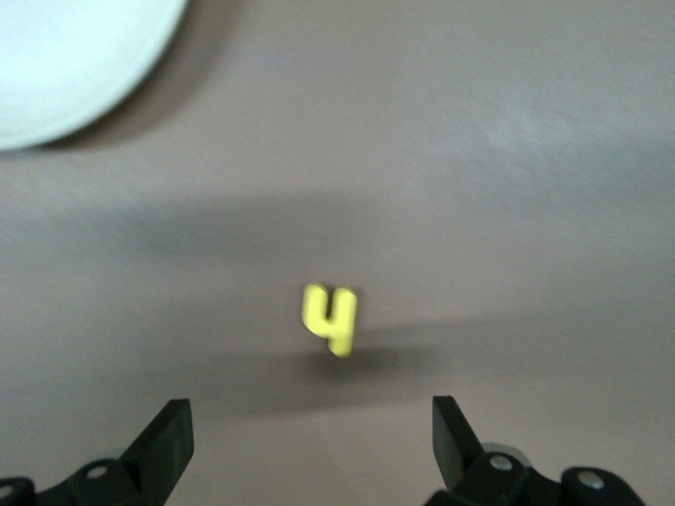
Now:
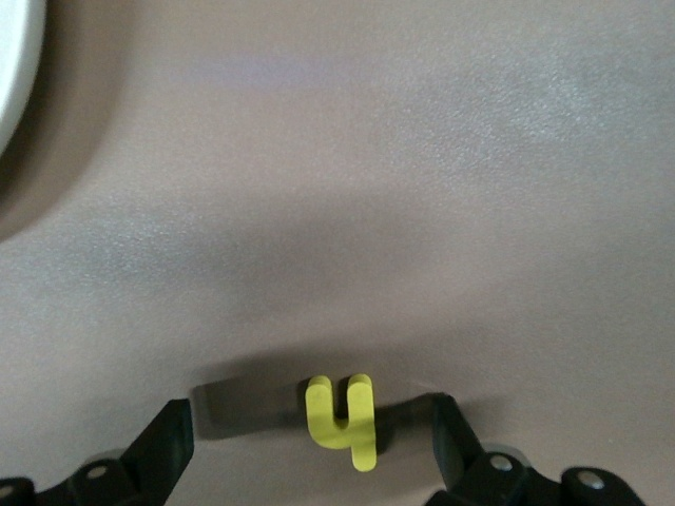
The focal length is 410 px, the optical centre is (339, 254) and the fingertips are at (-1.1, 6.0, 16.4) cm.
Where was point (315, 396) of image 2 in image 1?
[313, 294]
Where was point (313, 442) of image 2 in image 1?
[305, 329]
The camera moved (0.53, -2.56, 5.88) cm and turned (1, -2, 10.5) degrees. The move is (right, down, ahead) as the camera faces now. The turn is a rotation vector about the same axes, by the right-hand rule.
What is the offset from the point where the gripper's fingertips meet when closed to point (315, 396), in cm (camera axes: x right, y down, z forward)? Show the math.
In image 1: (313, 294)
Lens distortion: small
Corrected for the turn = (313, 294) rotated by (-1, 2, -10.5) degrees = (336, 304)
Disparity in y = 304 - 396 = -92 px
Pixels from centre = 304 - 254 = 50 px
Depth = (focal length * move down - pixels from centre * move ahead) / disparity = (410 * (-2.56) - 50 * 5.88) / (-92) = (-1049.6 - 294) / (-92) = -1343.6 / (-92) = 14.6 cm
Right of the camera = (x - centre x) * depth / focal length = (315 - 339) * 14.6 / 410 = -0.9 cm
Down from the camera = (y - centre y) * depth / focal length = (396 - 254) * 14.6 / 410 = 5.1 cm
Offset = (right, down, depth) - fingertips = (-0.9, 5.1, 14.6) - (-1.1, 6.0, 16.4) = (0.2, -0.9, -1.8) cm
Between the fingers? maybe
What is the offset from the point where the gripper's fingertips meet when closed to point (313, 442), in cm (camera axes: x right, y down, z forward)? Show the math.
In image 1: (305, 329)
Lens distortion: small
Corrected for the turn = (305, 329) rotated by (-1, 2, -10.5) degrees = (334, 340)
Disparity in y = 340 - 442 = -102 px
Pixels from centre = 340 - 254 = 86 px
Depth = (focal length * move down - pixels from centre * move ahead) / disparity = (410 * (-2.56) - 86 * 5.88) / (-102) = (-1049.6 - 505.68) / (-102) = -1555.28 / (-102) = 15.2 cm
Right of the camera = (x - centre x) * depth / focal length = (313 - 339) * 15.2 / 410 = -1.0 cm
Down from the camera = (y - centre y) * depth / focal length = (442 - 254) * 15.2 / 410 = 7.0 cm
Offset = (right, down, depth) - fingertips = (-1.0, 7.0, 15.2) - (-1.1, 6.0, 16.4) = (0.1, 1.0, -1.2) cm
Between the fingers? yes
